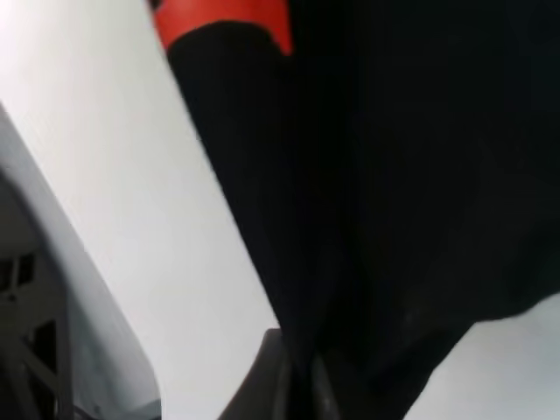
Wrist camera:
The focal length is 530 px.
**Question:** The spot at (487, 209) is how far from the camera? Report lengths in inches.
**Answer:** about 8.0 inches

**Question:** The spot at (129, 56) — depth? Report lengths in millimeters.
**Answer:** about 247 millimeters

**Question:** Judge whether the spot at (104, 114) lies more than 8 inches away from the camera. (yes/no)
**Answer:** yes

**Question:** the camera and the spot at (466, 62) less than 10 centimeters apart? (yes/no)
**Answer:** no

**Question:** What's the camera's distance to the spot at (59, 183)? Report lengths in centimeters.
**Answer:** about 28.9 centimeters

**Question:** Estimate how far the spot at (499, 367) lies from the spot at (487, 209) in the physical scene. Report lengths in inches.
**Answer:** about 2.7 inches

